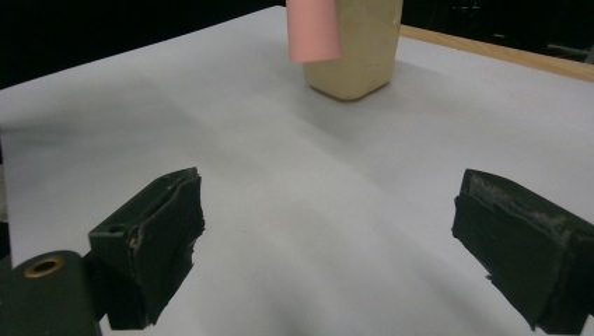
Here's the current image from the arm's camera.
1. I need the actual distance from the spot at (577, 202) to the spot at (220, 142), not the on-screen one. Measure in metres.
0.276
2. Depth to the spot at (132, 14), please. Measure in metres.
0.562
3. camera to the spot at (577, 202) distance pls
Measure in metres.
0.200
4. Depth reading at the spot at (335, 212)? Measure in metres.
0.213
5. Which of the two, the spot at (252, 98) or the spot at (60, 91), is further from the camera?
spot at (60, 91)
